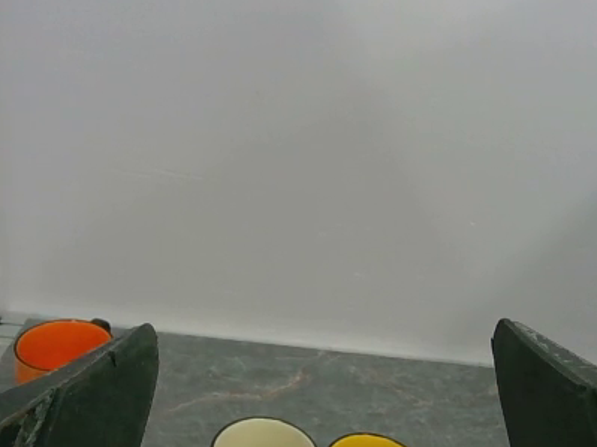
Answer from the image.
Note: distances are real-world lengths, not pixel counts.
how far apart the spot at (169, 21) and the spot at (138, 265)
298 mm.

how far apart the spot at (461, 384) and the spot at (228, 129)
444 mm.

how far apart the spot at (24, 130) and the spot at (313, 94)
335 mm.

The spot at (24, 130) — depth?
698 mm.

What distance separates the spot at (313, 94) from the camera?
703 mm.

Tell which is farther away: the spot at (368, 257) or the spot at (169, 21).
The spot at (368, 257).

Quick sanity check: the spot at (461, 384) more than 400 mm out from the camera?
Yes.

